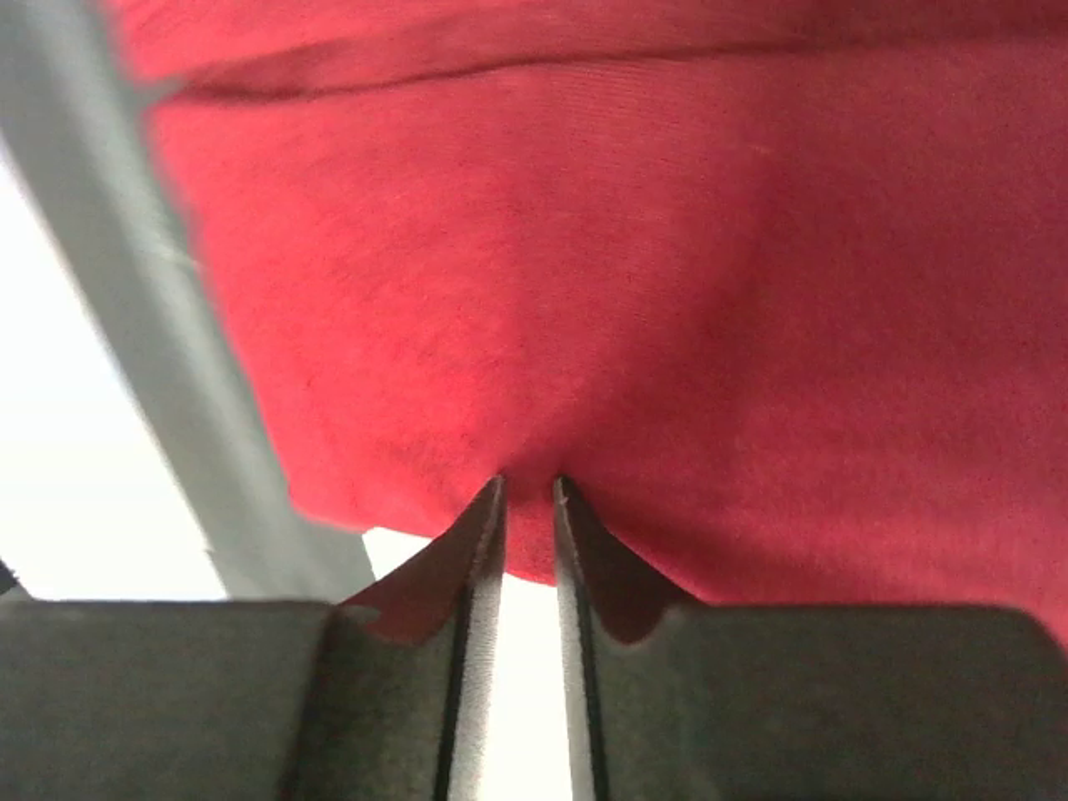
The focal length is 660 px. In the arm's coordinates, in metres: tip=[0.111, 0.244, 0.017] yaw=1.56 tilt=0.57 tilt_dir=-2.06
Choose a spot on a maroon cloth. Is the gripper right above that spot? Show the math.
Maroon cloth: at (721, 262)
Where the gripper would land: (534, 485)
Error right in the image: about 0.032 m
Error up in the image: about 0.059 m
Image right, in the arm's axes = (cos(yaw), sin(yaw)) = (cos(1.56), sin(1.56)) = (0.011, 1.000)
Image up, in the arm's axes = (-sin(yaw), cos(yaw)) = (-1.000, 0.011)
Move = error right * image right + error up * image up = 0.032 * (0.011, 1.000) + 0.059 * (-1.000, 0.011) = (-0.059, 0.033) m
Goal = tip + move = (0.111, 0.244) + (-0.059, 0.033) = (0.052, 0.277) m
Distance to move = sqrt((-0.059)^2 + 0.033^2) = 0.068 m
Lined up (within 0.02 m)? 0.068 >= 0.02, so no
